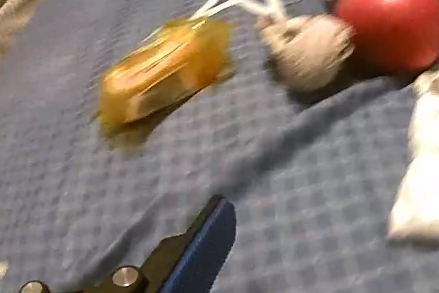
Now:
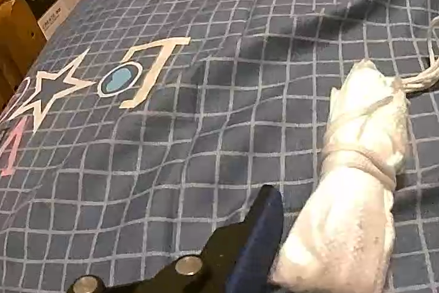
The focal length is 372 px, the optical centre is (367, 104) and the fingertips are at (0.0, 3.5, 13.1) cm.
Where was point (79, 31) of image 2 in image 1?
out of view
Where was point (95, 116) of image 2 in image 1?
out of view
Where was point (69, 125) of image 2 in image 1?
out of view
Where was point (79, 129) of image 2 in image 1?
out of view
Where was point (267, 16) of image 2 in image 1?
[54, 244]
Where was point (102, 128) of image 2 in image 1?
out of view
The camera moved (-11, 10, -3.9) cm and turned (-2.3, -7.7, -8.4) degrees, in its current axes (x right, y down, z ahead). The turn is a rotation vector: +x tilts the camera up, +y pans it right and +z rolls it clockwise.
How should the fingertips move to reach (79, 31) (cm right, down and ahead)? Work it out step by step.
In image 1: out of view, so can't triangulate
Depth ~ 20.9 cm
Right of the camera ~ -21.3 cm
Down from the camera ~ -5.4 cm
From the fingertips = (right, down, depth) - fingertips = (-21.3, -5.4, 20.9) - (0.0, 3.5, 13.1) = (-21.3, -8.9, 7.8) cm
If I closed now, would that point be between the fingertips? no
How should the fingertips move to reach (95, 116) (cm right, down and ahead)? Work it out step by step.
In image 1: out of view, so can't triangulate
Depth ~ 14.5 cm
Right of the camera ~ -13.2 cm
Down from the camera ~ 0.6 cm
From the fingertips = (right, down, depth) - fingertips = (-13.2, 0.6, 14.5) - (0.0, 3.5, 13.1) = (-13.2, -2.9, 1.4) cm
If I closed now, would that point be between the fingertips? no
